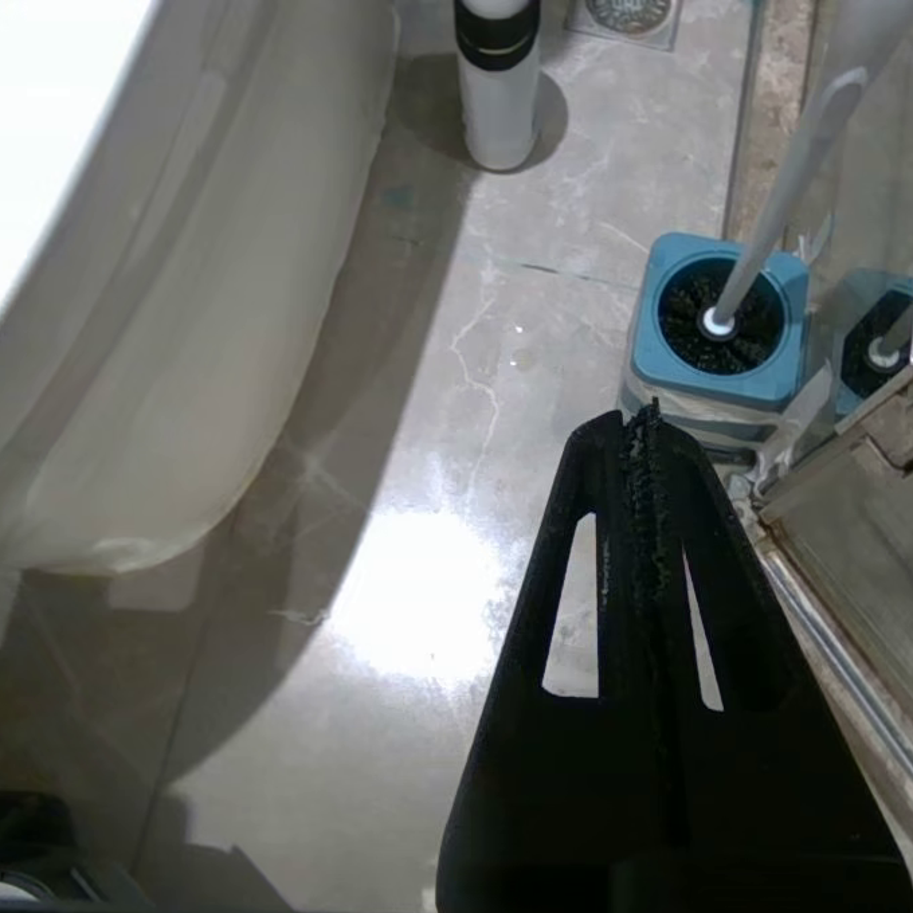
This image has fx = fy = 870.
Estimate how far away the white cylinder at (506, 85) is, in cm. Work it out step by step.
True size ≈ 5.7 cm
Edge pixels: (461, 85), (537, 85)
Size in the image = 537 − 461 = 76 px
Depth = focal length × true size ÷ size in the image = 870 × 5.7 ÷ 76 = 65.2 cm
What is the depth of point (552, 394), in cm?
70.1
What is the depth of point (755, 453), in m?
0.600
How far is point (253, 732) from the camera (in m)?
0.627
